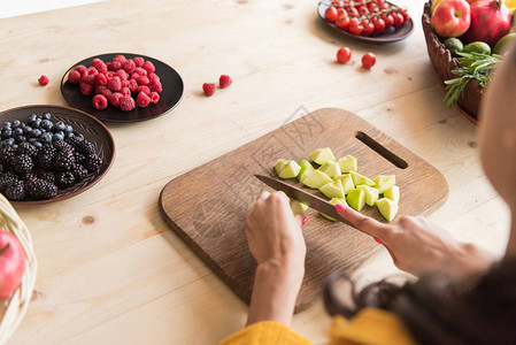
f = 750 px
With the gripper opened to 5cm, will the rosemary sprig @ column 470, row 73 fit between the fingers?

no

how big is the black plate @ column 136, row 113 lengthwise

It measures roughly 19.5cm.

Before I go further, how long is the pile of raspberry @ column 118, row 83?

Around 15.3cm, longest side.

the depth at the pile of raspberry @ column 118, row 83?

It's 119.5cm away.

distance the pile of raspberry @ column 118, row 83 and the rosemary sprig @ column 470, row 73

58.5cm or so.

